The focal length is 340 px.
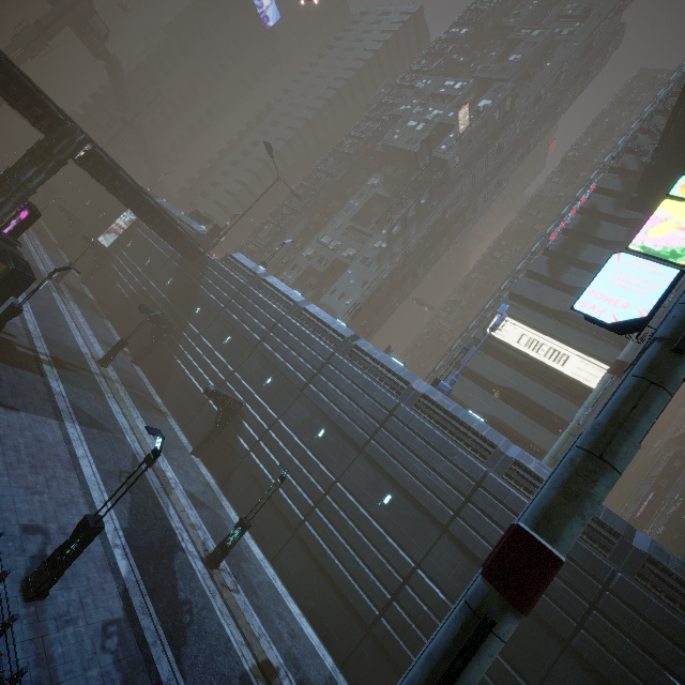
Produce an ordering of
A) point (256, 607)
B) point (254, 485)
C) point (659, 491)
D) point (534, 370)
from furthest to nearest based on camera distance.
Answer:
point (659, 491), point (534, 370), point (254, 485), point (256, 607)

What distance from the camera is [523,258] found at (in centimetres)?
3953

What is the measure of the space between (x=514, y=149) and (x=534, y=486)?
54672 mm

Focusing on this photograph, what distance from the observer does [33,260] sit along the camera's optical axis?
34594 millimetres

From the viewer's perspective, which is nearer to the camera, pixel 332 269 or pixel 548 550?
pixel 548 550

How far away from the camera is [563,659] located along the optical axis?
46.0 ft

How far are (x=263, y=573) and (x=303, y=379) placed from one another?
11464 mm

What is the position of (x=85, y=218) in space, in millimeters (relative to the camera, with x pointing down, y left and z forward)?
(-17742, 36944, 49156)

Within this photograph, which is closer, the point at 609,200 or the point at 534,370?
the point at 534,370

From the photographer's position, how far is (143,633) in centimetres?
1106

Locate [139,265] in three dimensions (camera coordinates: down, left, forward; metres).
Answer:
(-8.66, 22.95, 38.75)

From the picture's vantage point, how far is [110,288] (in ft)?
127

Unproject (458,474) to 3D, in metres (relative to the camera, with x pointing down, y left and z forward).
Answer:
(7.00, -6.15, 18.12)

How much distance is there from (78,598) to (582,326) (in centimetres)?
3791

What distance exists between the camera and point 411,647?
15.7 m

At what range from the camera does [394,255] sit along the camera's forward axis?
44.7m

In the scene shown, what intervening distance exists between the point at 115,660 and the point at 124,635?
32.4 inches

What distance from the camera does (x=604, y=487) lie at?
19.3 ft

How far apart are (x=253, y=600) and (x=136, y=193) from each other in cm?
3021

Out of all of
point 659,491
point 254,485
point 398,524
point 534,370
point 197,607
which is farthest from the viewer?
point 659,491

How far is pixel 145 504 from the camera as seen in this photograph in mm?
16203

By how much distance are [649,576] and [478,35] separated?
7794cm

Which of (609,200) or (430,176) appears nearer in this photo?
(609,200)
